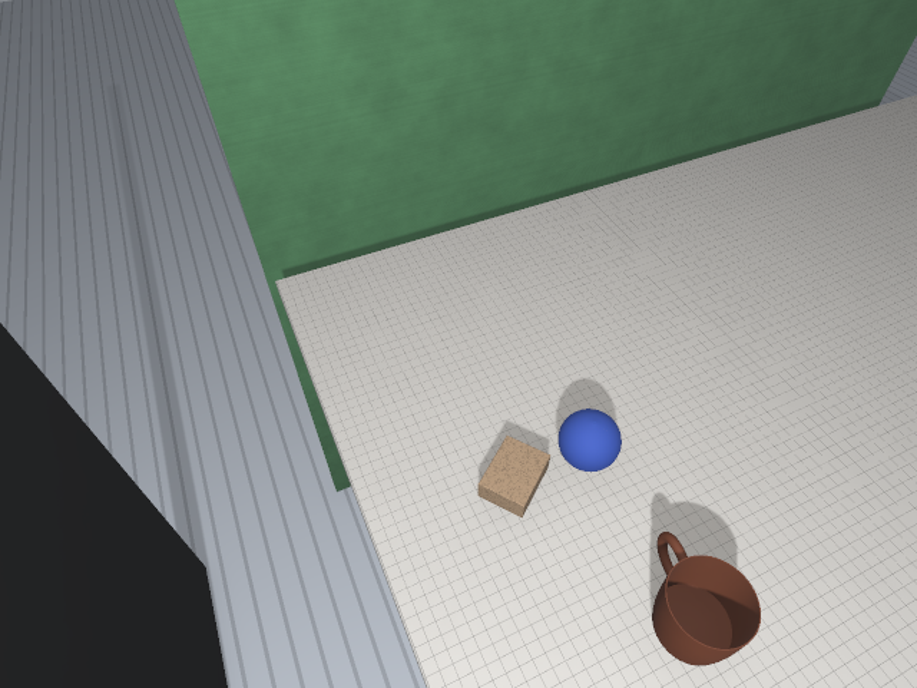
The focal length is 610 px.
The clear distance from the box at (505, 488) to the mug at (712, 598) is 13.2 cm.
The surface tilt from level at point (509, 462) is 0°.
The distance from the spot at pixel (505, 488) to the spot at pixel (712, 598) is 22.7 cm.
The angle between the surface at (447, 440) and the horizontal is 0°.
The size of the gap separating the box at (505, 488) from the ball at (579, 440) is 1.2 cm.
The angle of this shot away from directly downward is 41°.
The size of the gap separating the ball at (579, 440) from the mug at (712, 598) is 8.9 cm.
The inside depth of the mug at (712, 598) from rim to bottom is 6.2 cm.
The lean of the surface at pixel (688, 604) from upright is 90°.
